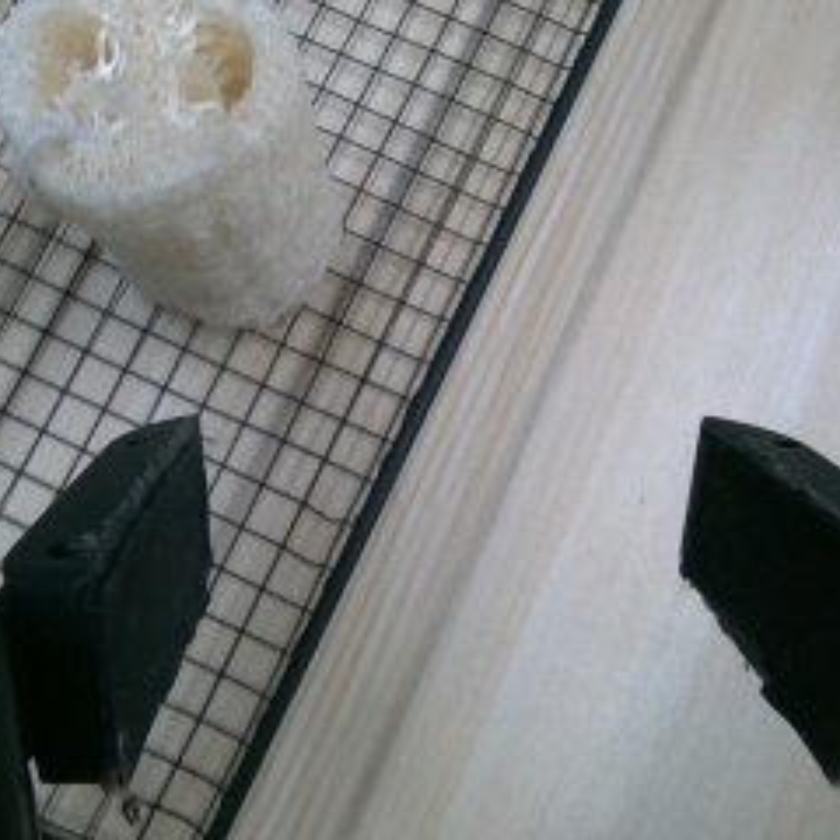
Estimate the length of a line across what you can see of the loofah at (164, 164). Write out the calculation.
Actual size ≈ 6.6 cm
Endpoints: (8, 164), (323, 164)
Apparent size = 323 - 8 = 315 px
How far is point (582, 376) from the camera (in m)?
0.225
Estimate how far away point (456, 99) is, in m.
0.236
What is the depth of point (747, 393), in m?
0.226
